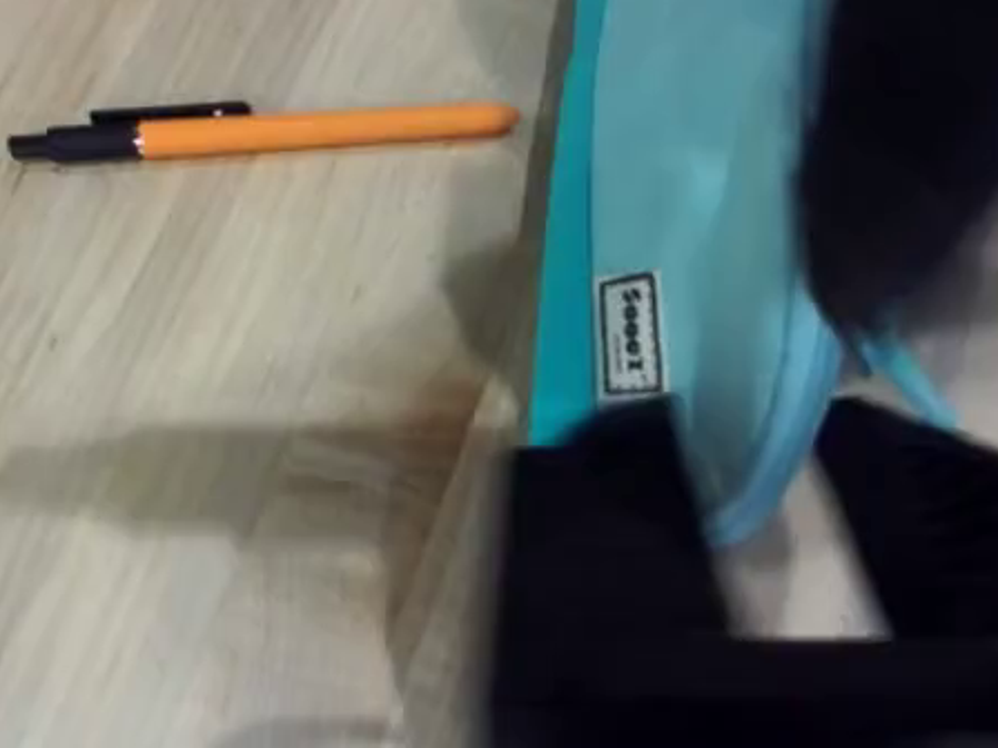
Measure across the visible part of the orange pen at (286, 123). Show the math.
Physical size ≈ 14.6 cm
Opposite edges: (9, 142), (516, 109)
Size in the image = sqrt((516 - 9)^2 + (142 - 109)^2) = 508 px
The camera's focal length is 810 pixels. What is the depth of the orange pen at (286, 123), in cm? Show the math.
Depth = focal length * physical size / size in the image = 810 * 14.6 / 508 = 23.3 cm
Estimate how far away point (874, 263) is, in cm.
12.5
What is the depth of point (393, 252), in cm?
25.3
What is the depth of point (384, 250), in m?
0.25
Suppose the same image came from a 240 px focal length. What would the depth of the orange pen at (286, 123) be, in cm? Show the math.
Depth = focal length * physical size / size in the image = 240 * 14.6 / 508 = 6.9 cm
